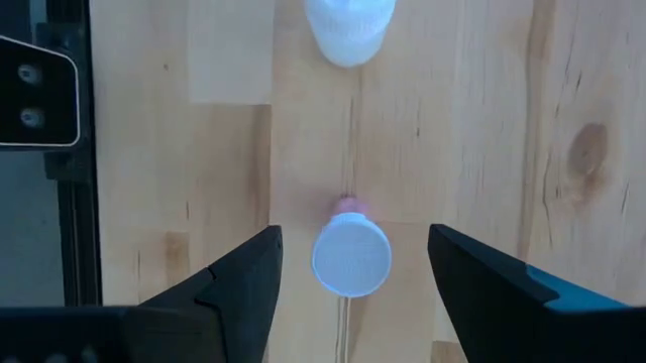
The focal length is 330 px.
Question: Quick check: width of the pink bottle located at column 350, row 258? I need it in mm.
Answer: 27

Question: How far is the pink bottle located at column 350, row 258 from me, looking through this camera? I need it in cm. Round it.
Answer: 11

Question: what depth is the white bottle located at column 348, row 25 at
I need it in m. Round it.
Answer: 0.11

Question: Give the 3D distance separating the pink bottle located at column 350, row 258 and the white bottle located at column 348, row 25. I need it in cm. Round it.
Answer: 8

